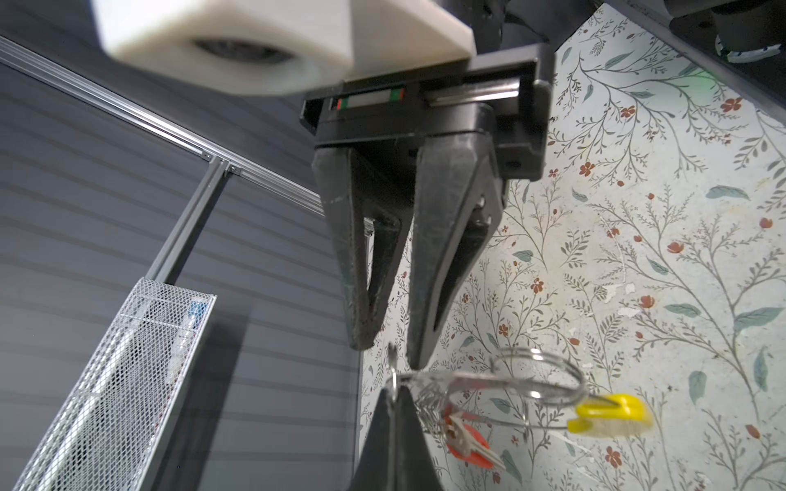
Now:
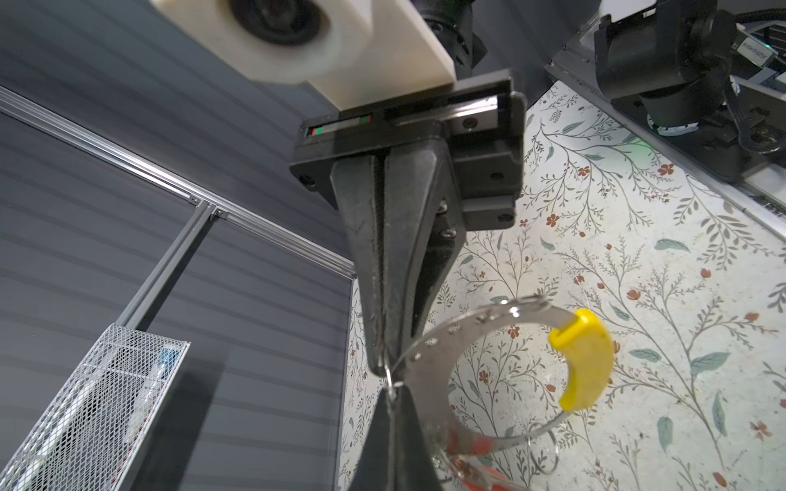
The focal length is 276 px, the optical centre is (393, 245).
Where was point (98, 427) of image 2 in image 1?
[142, 370]
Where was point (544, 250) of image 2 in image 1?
[575, 202]
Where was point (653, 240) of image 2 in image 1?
[706, 188]
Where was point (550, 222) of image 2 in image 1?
[584, 171]
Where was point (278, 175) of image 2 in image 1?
[291, 129]
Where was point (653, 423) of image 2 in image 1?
[684, 377]
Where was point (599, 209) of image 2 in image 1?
[642, 155]
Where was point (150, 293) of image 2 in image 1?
[174, 250]
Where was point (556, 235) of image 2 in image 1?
[590, 185]
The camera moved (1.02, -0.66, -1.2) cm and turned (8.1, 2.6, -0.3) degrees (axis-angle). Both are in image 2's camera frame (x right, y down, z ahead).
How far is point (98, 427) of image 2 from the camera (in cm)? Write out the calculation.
Match in image 1: (142, 370)
Lens distortion: small, but non-square pixels can throw off triangulation
Depth: about 37.9 cm
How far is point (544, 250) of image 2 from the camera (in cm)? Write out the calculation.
Match in image 1: (575, 202)
Lens distortion: small
Corrected for the turn = (575, 202) rotated by (-8.1, -2.6, 0.3) degrees = (556, 243)
Disparity in x = 556 - 544 = 12 px
Pixels from centre = 556 - 393 = 163 px
Depth = (focal length * move right - pixels from centre * move ahead) / disparity = (276 * 1.02 - 163 * (-1.2)) / 12 = (281.52 - (-195.6)) / 12 = 477.12 / 12 = 39.8 cm
